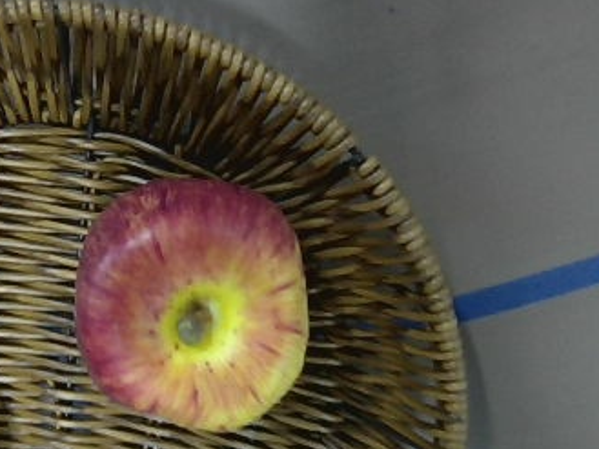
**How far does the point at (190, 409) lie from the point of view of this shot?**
Depth: 21.2cm.

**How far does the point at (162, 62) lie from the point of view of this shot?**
Depth: 23.0cm.

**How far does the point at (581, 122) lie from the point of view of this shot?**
Depth: 27.9cm.

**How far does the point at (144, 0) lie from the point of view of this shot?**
Depth: 25.8cm.

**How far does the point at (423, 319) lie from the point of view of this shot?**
Depth: 24.8cm.

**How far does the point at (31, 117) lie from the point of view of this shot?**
Depth: 25.3cm.

